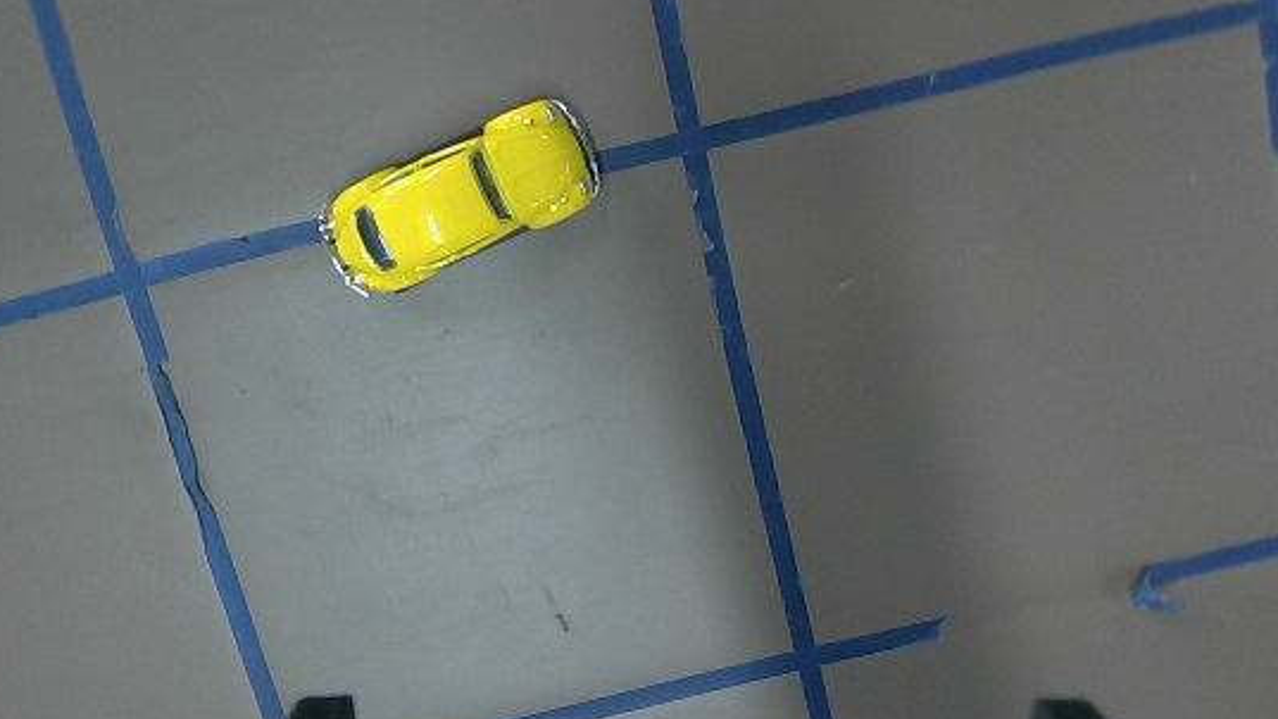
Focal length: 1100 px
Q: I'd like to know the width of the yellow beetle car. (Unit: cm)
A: 3.9
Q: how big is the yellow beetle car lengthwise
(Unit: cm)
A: 10.8
